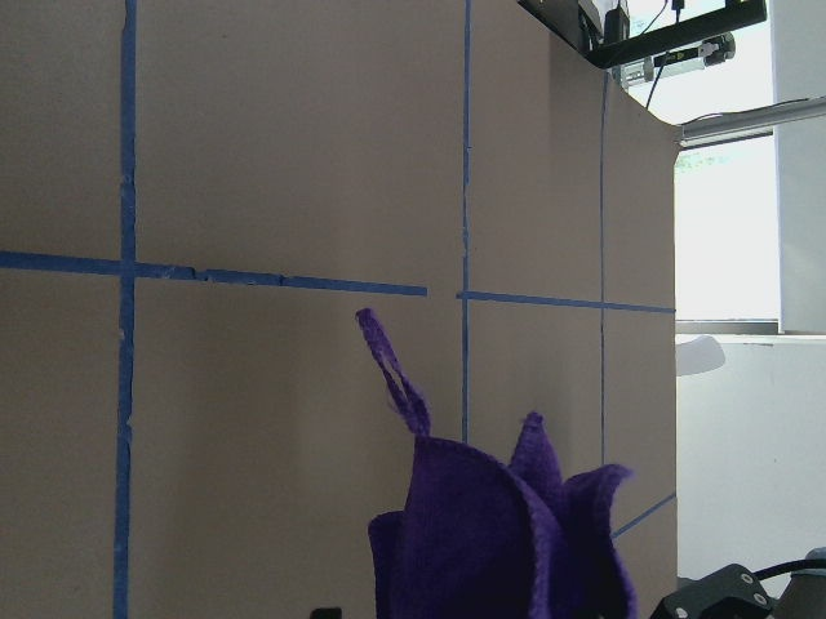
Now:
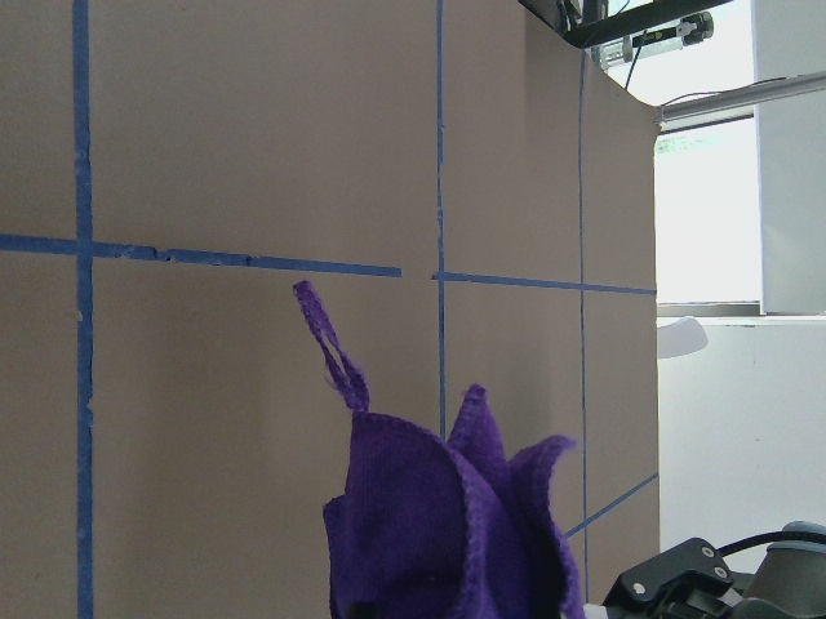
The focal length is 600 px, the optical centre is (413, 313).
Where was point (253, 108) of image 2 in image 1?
[289, 132]
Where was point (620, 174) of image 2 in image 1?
[640, 193]
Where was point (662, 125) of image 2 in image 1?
[683, 144]
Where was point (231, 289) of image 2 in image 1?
[265, 308]
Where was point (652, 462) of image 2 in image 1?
[671, 481]
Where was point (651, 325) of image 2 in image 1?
[670, 344]
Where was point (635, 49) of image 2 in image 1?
[657, 69]
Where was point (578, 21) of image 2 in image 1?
[600, 41]
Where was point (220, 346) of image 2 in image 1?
[253, 364]
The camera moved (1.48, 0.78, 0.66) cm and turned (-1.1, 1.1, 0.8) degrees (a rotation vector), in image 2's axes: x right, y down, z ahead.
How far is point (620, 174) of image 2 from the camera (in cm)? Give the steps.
In image 1: (640, 193)
Lens distortion: small
Without the rotation = (640, 193) rotated by (1.1, -1.1, -0.8) degrees = (626, 179)
Shift in x = 626 - 620 = 6 px, too small to triangulate
Depth ≈ 116.7 cm
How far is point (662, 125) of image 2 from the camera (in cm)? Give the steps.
In image 1: (683, 144)
Lens distortion: small
Without the rotation = (683, 144) rotated by (1.1, -1.1, -0.8) degrees = (668, 129)
Shift in x = 668 - 662 = 6 px, too small to triangulate
Depth ≈ 136.5 cm
